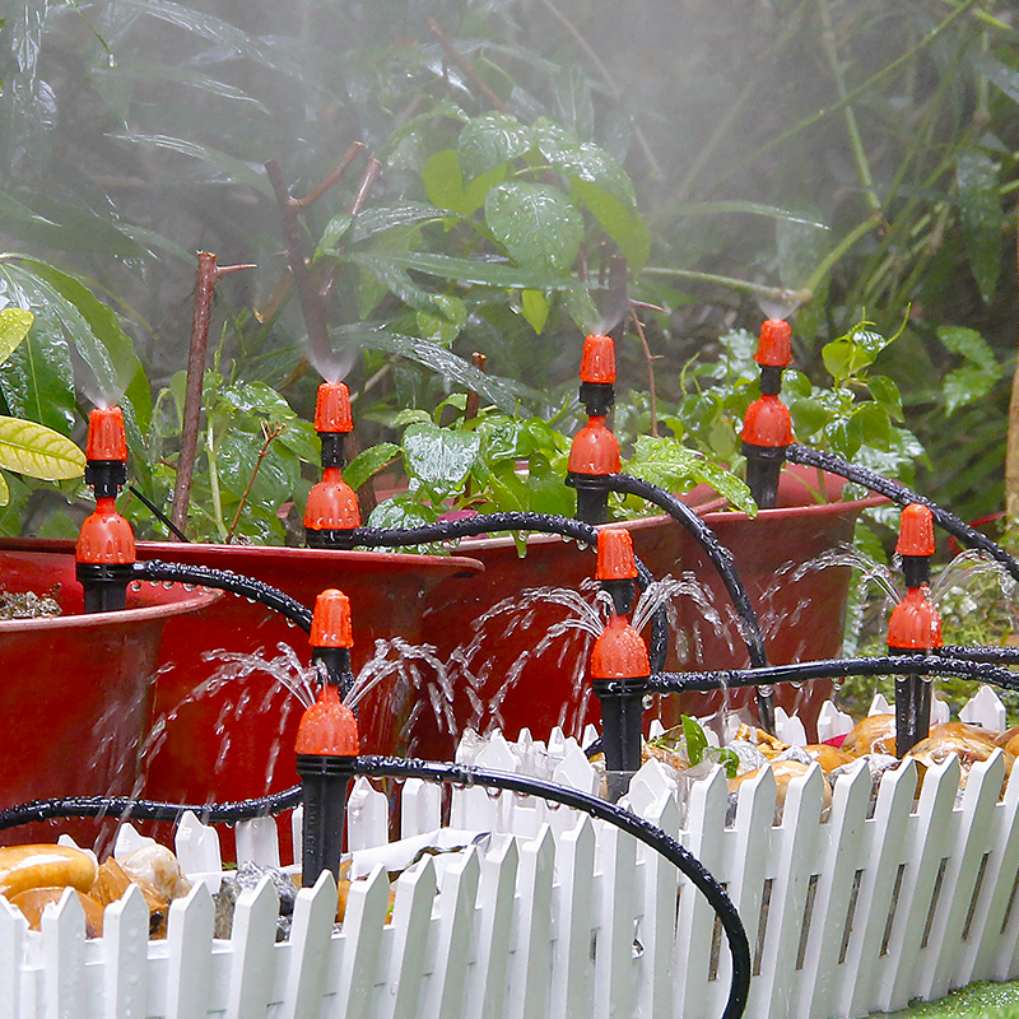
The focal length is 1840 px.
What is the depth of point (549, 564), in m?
0.793
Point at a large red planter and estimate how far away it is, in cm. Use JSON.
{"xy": [662, 548], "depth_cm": 83.9}
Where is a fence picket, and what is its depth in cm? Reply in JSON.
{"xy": [916, 885], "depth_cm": 69.1}
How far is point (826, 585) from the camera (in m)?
0.926
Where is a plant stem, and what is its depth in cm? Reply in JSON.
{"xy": [196, 384], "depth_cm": 76.7}
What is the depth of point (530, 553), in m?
0.787
